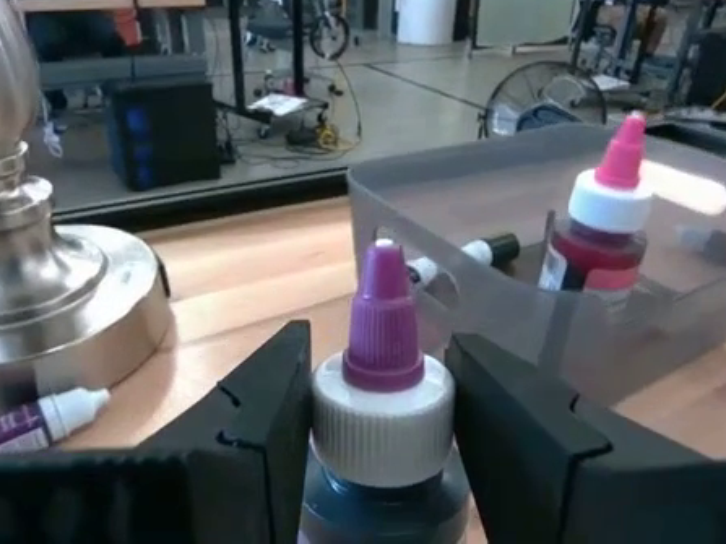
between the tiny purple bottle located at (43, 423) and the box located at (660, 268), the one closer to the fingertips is the tiny purple bottle.
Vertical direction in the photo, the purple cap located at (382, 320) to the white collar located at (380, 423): down.
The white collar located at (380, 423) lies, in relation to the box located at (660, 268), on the left side of it in the image.
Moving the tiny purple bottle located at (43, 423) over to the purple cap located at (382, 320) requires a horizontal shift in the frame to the right.
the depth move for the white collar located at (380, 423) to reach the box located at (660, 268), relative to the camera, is farther
